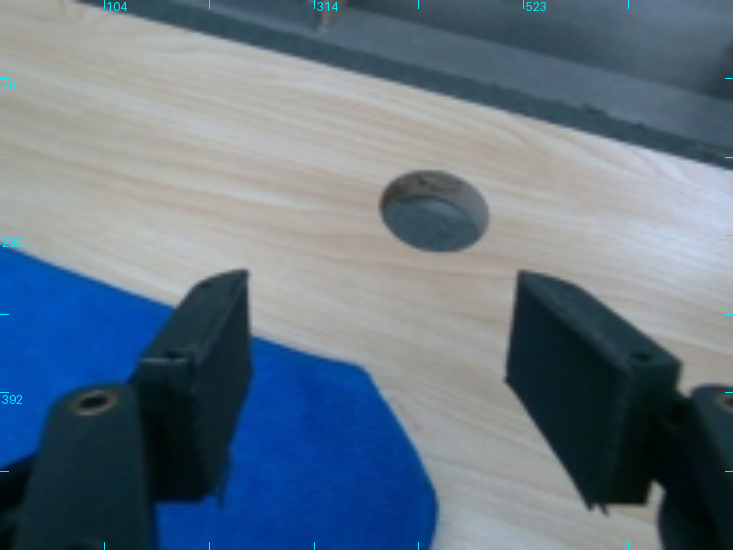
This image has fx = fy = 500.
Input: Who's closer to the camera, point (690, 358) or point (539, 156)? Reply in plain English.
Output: point (690, 358)
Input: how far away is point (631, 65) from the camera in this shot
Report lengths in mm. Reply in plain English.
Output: Around 1348 mm.
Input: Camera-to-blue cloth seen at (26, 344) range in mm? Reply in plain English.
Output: Roughly 176 mm.
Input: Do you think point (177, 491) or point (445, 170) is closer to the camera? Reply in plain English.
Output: Looks like point (177, 491).
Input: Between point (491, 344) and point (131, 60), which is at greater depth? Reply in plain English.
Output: That's point (131, 60).
